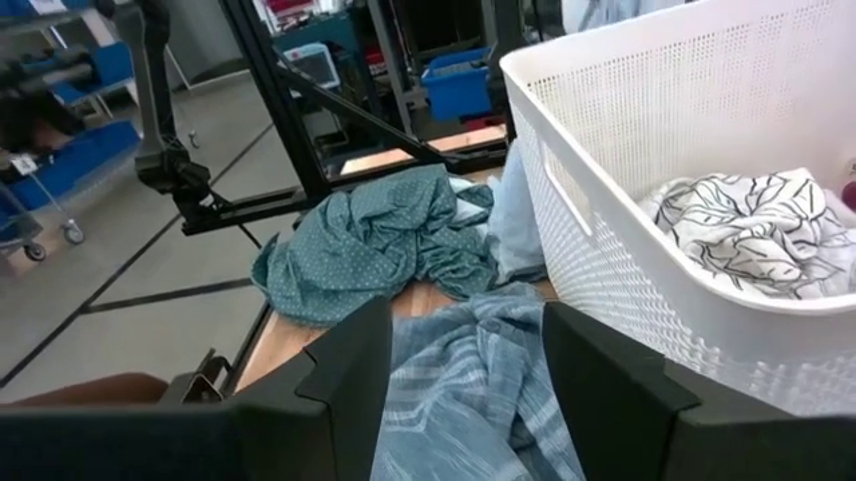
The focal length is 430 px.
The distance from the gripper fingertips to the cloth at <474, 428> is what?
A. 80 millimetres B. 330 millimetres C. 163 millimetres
C
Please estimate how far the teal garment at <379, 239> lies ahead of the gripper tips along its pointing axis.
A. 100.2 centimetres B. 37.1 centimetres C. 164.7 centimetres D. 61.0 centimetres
B
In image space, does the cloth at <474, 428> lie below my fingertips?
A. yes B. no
A
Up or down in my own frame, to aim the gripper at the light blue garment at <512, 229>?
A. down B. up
A
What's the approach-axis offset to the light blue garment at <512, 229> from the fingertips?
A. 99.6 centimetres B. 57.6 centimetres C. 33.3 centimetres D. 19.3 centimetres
C
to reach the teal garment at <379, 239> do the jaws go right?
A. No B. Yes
A
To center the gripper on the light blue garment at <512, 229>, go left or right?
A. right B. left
A
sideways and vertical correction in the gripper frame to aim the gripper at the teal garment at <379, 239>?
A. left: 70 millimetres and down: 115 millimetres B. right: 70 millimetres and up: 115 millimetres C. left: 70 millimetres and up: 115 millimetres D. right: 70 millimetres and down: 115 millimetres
A
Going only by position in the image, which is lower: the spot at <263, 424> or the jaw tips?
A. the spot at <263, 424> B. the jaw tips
A
